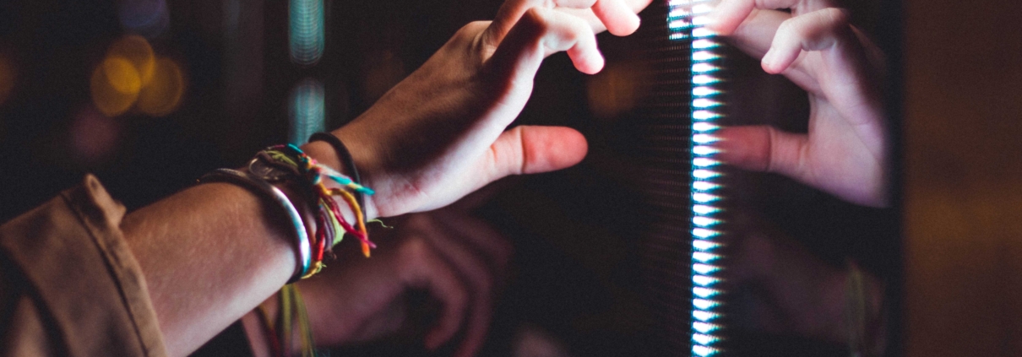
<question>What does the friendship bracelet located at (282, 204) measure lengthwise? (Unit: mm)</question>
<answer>about 63mm</answer>
